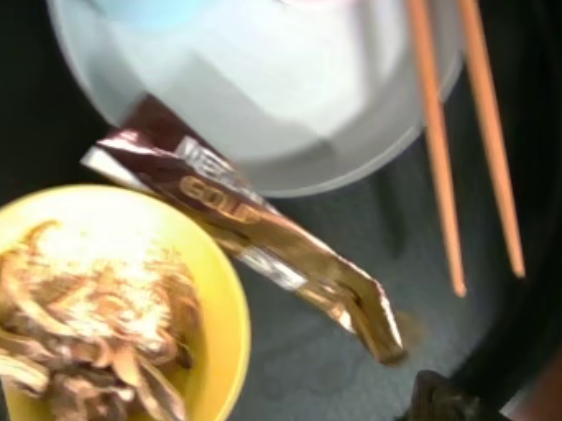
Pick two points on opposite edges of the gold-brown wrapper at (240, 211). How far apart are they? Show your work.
Actual span: about 14.2 cm
Edges: (117, 129), (393, 314)
Apparent span = sqrt((393 - 117)^2 + (314 - 129)^2) = 332 px
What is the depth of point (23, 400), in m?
0.220
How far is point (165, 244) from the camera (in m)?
0.238
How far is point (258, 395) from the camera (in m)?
0.262
